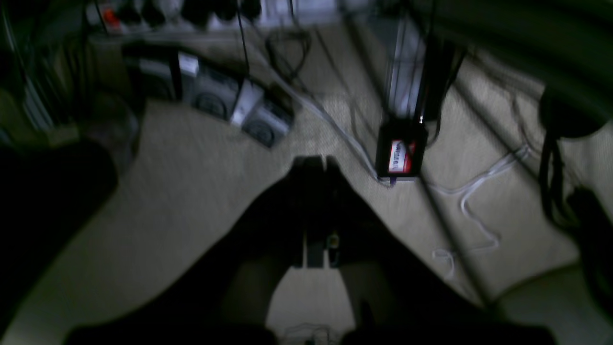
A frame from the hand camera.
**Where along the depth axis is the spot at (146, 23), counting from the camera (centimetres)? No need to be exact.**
45 cm.

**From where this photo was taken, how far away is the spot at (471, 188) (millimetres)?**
756 mm.

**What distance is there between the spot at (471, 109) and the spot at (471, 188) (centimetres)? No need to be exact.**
25 cm.

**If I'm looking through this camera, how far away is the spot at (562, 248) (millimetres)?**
858 mm.

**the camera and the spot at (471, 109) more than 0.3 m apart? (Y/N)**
Y.

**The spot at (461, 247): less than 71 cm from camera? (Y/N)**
N.

